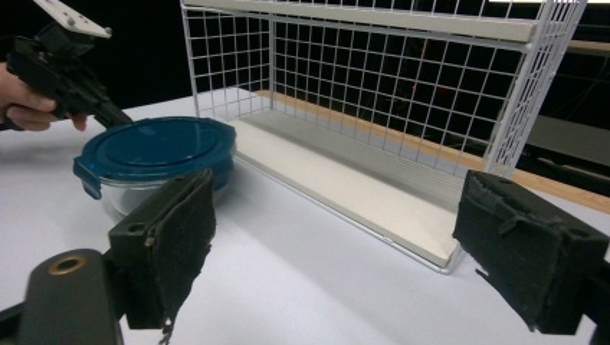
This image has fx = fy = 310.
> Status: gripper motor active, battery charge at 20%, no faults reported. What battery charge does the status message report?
The status message reports a battery charge of 20%.
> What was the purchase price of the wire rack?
The photo cannot show its price.
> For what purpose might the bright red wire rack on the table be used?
The wire rack is white rather than bright red, and it could be used to hold items on its shelves.
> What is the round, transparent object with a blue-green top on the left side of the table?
A lidded food container
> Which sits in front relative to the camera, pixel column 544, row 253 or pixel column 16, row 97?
Going with pixel column 544, row 253.
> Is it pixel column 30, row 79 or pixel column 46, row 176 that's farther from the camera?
I'd go with pixel column 46, row 176.
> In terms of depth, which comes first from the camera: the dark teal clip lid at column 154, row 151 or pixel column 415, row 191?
Looks like the dark teal clip lid at column 154, row 151.
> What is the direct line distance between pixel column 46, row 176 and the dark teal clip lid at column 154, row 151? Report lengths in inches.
That's roughly 7.1 in.
